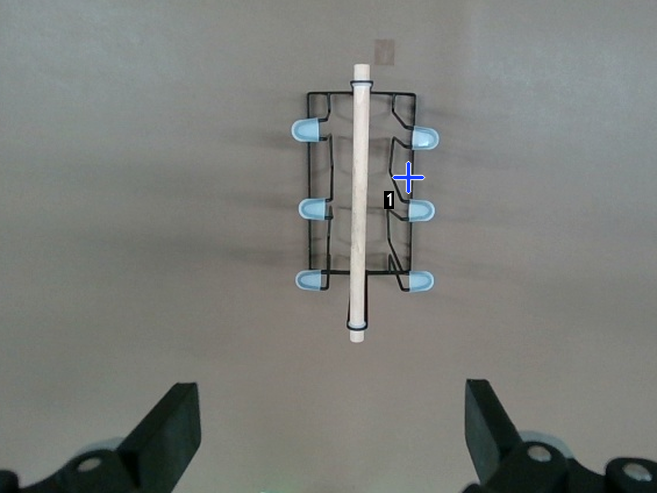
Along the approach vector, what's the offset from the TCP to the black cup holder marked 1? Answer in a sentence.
Along the gripper's pointing direction, the black cup holder marked 1 lies ahead of the fingertips by 16.2 inches.

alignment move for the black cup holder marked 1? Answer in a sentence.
Centering the claw on the black cup holder marked 1 means moving it 2.6 inches right and 3.1 inches up.

